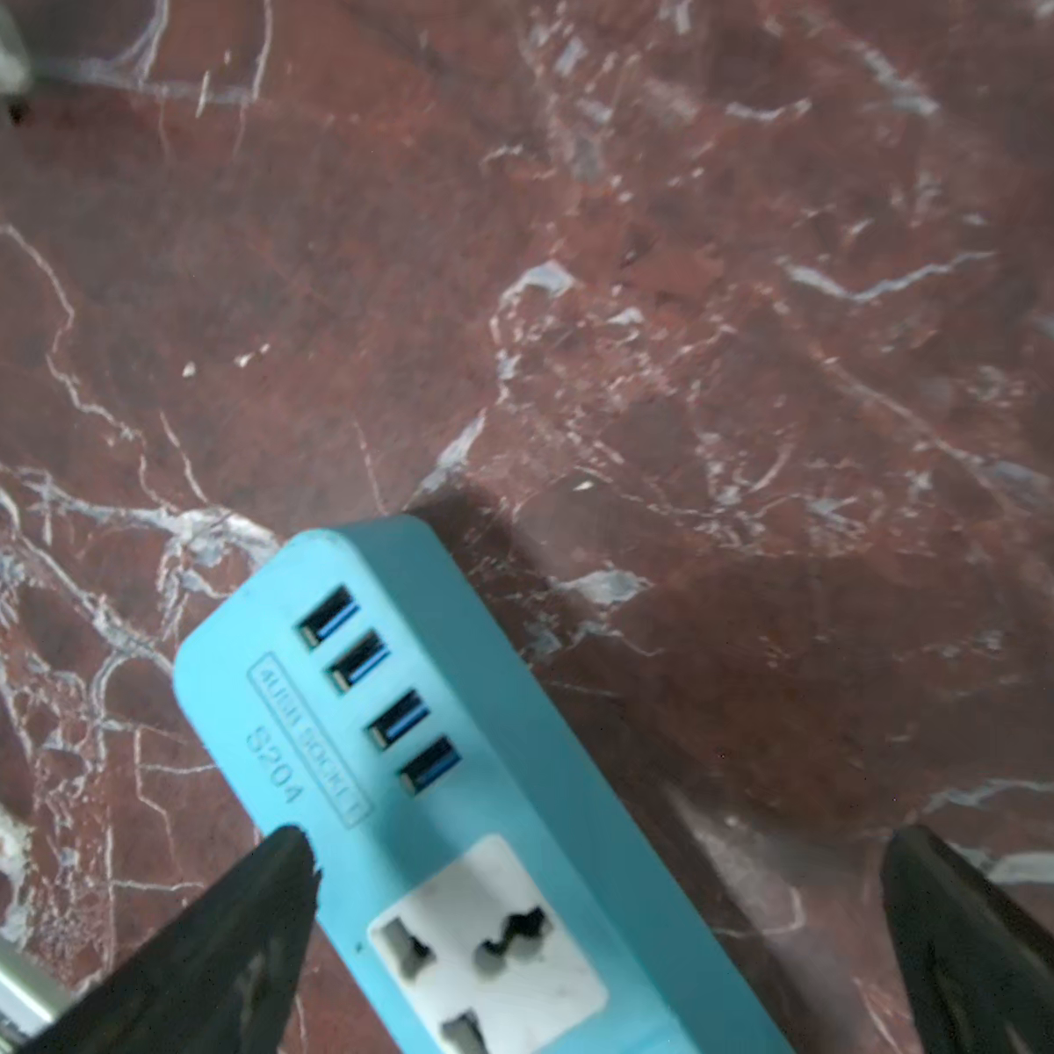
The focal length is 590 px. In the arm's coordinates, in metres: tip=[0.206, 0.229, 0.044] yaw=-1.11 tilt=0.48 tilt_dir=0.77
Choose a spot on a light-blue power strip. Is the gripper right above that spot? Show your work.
Light-blue power strip: at (508, 920)
Going straight down, the gripper lands at: (626, 762)
Offset right in the image ≈ -0.019 m
Offset up in the image ≈ -0.020 m
Image right, in the arm's axes = (cos(yaw), sin(yaw)) = (cos(-1.11), sin(-1.11)) = (0.445, -0.896)
Image up, in the arm's axes = (-sin(yaw), cos(yaw)) = (0.896, 0.445)
Move = offset right · image right + offset up · image up = -0.019 · (0.445, -0.896) + (-0.020) · (0.896, 0.445) = (-0.026, 0.008) m
New position = tip + move = (0.206, 0.229) + (-0.026, 0.008) = (0.180, 0.237) m
Distance to move = √((-0.026)² + 0.008²) = 0.027 m
Lined up (within 0.02 m)? 0.027 ≥ 0.02, so no
